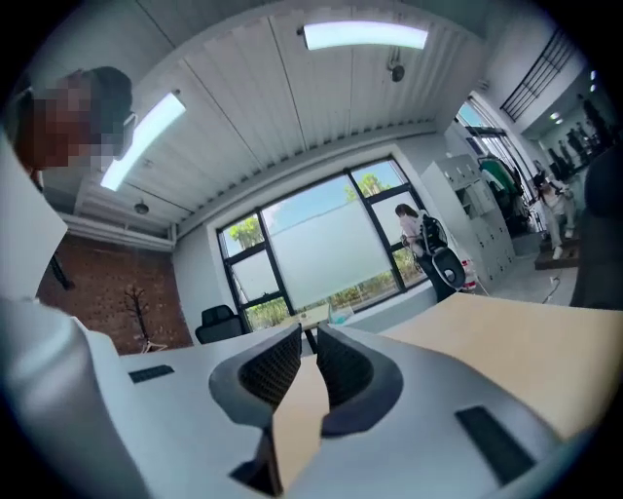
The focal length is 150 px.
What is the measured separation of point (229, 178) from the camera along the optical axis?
2063 millimetres

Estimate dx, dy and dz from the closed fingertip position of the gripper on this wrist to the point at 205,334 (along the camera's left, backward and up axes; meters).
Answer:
(1.011, -1.094, -0.735)

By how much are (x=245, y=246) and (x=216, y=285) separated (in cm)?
86.8

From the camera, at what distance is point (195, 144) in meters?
1.260

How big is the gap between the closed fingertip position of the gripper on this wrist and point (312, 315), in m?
1.531

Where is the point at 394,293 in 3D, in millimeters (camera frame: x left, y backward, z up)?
(-1370, -2096, -599)

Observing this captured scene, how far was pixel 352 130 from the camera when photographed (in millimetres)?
1915

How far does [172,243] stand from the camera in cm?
225.6

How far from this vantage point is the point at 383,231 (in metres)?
2.211

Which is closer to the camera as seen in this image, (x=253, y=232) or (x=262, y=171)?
(x=262, y=171)

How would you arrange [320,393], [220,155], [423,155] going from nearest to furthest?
[320,393], [220,155], [423,155]

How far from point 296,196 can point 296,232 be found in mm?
685

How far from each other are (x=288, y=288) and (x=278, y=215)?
1293mm

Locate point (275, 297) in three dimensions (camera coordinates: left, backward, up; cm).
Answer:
(54.1, -242.4, -71.1)

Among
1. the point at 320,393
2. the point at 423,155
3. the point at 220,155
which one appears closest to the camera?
the point at 320,393

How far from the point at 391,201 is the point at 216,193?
119.97 inches

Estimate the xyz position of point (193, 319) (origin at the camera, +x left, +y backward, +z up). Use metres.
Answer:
(2.187, -2.276, -1.208)

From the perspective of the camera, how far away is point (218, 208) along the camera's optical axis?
7.618 feet

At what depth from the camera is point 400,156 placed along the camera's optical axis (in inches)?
81.83

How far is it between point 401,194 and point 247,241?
291.4 centimetres

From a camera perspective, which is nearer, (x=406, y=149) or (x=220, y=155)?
(x=220, y=155)

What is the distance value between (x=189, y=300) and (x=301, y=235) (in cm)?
248.7

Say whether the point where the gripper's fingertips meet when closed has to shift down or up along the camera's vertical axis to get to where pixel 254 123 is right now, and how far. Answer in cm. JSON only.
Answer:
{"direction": "up", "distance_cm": 164.3}

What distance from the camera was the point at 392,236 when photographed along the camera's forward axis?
2204 millimetres

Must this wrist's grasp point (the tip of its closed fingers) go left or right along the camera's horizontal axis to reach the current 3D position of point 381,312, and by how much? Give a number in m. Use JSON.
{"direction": "right", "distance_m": 1.016}

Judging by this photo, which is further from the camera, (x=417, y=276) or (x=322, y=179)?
(x=322, y=179)

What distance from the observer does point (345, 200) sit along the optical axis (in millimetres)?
2418
